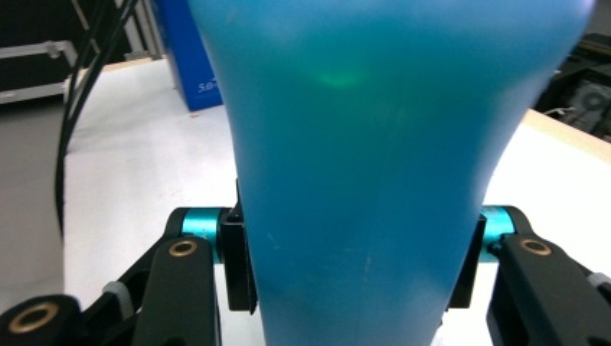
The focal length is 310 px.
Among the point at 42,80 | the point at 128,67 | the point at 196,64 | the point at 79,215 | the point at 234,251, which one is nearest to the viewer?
the point at 234,251

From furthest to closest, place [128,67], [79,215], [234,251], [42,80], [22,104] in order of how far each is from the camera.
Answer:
[22,104] → [42,80] → [128,67] → [79,215] → [234,251]

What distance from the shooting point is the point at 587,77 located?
1359 millimetres

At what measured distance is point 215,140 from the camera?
36.8 centimetres

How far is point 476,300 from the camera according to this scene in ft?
0.714

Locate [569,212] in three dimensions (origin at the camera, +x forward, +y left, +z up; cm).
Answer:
(28.3, -24.1, -3.7)

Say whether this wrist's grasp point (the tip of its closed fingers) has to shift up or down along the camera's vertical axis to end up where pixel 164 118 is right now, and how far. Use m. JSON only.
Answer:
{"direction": "up", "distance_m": 0.076}

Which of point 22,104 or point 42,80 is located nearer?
point 42,80

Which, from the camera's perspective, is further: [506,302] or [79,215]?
[79,215]

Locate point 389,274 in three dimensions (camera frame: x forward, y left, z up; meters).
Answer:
(0.062, -0.017, -0.020)

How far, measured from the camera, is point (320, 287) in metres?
0.066

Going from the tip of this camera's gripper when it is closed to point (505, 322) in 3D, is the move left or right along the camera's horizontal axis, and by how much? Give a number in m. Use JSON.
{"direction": "right", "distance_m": 0.036}

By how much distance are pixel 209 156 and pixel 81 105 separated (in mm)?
132

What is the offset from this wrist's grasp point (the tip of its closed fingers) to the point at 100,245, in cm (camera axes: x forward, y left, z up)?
(14.0, 17.5, -5.3)

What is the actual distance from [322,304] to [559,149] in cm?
41.2

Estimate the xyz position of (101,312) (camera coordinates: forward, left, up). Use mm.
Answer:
(62, 40, -28)

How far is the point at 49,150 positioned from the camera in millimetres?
1485

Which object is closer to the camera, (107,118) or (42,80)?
(107,118)

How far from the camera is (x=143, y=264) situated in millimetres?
74

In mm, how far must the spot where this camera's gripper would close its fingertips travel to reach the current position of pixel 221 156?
253

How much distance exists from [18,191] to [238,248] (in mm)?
1653

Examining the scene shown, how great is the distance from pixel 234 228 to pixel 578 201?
34.8 cm

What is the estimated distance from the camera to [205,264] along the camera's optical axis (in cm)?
6.4

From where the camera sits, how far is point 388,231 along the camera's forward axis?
5.6 centimetres

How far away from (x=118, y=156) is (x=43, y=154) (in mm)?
1511

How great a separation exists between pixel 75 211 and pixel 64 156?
0.102 m

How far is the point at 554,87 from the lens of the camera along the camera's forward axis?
4.347 feet
